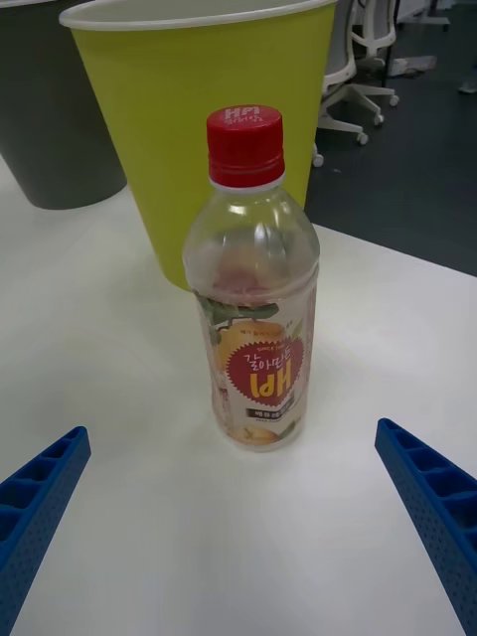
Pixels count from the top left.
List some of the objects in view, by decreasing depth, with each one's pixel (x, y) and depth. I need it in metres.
- white office chair: [379, 32]; 2.408 m
- white office chair: [341, 64]; 2.266 m
- dark gray bucket: [55, 139]; 0.489 m
- yellow-green bucket: [156, 70]; 0.246 m
- plastic bottle: [251, 253]; 0.168 m

